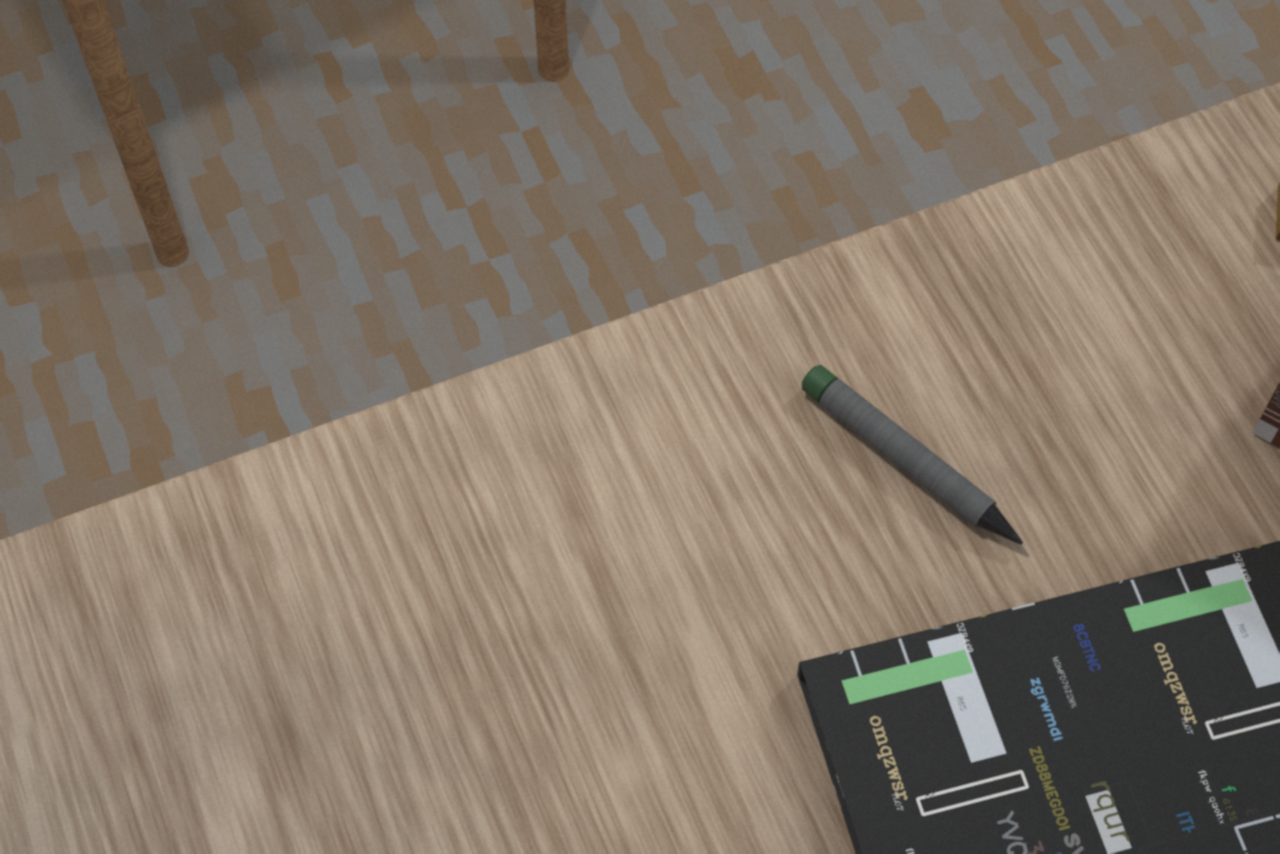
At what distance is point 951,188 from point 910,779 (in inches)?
50.54

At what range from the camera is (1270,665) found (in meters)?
0.616

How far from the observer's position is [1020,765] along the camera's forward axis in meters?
0.601

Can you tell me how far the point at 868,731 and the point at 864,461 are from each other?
9.5cm

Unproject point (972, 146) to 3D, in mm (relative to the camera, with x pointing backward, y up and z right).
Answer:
(-1851, 249, 295)

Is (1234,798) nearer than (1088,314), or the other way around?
(1234,798)

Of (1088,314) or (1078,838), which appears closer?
(1078,838)

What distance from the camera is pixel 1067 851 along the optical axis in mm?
588

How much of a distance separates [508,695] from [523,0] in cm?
139.3

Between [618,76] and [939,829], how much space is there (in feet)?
4.496

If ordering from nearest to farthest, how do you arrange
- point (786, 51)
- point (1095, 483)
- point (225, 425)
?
point (1095, 483), point (225, 425), point (786, 51)

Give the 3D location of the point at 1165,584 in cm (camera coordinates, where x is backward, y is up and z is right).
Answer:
(-62.8, -4.7, 15.8)

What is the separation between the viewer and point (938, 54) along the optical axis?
190.0cm

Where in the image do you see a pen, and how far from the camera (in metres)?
[907, 452], 0.651 metres

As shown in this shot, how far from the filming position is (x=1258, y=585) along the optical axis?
0.628 meters

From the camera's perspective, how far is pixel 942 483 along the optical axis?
0.646m

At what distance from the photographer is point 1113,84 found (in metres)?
1.884

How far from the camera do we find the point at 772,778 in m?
0.610
